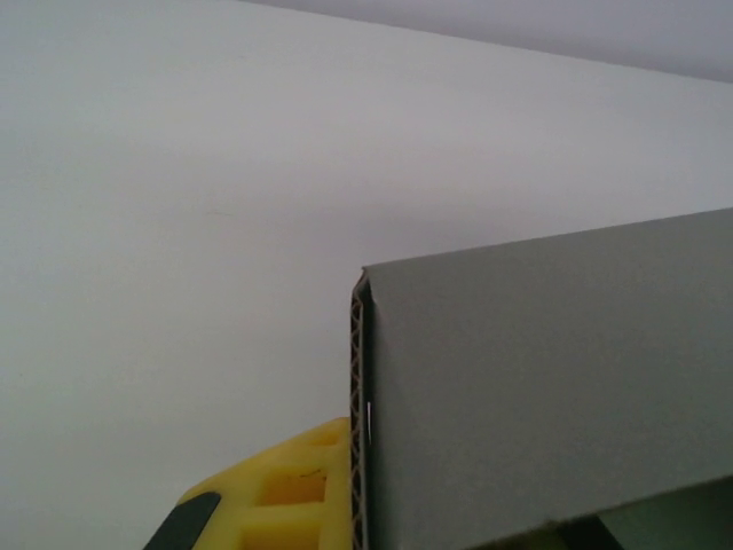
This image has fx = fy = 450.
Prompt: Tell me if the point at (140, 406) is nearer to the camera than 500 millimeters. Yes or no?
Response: Yes.

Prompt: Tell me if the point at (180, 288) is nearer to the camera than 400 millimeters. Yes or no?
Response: Yes.

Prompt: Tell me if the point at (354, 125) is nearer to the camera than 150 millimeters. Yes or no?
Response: No.

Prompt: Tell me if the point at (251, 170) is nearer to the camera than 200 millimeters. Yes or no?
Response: No.

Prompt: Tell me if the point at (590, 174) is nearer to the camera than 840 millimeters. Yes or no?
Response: Yes.

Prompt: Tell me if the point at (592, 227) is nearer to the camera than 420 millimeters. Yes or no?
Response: Yes.

